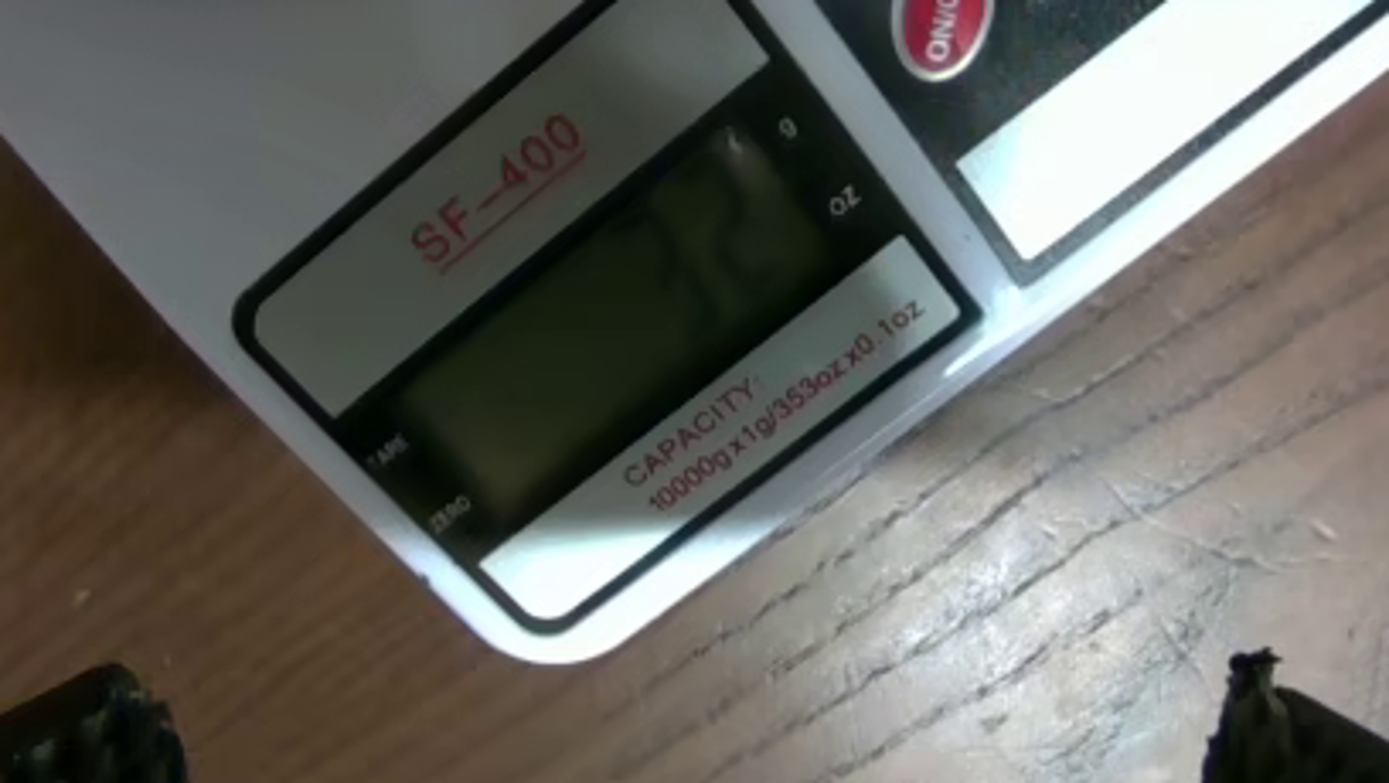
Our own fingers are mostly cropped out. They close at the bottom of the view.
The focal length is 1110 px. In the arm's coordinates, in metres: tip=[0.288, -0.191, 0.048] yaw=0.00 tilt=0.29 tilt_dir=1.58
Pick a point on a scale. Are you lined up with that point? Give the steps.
Scale: at (600, 165)
Where the gripper would land: (695, 570)
Offset right in the image ≈ -0.010 m
Offset up in the image ≈ 0.050 m
Image right, in the arm's axes = (cos(yaw), sin(yaw)) = (cos(0.00), sin(0.00)) = (1.000, 0.000)
Image up, in the arm's axes = (-sin(yaw), cos(yaw)) = (0.000, 1.000)
Move = offset right × image right + offset up × image up = -0.010 × (1.000, 0.000) + 0.050 × (0.000, 1.000) = (-0.010, 0.050) m
Target = tip + move = (0.288, -0.191) + (-0.010, 0.050) = (0.278, -0.141) m
Distance to move = √((-0.010)² + 0.050²) = 0.051 m
Lined up (within 0.02 m)? 0.051 ≥ 0.02, so no
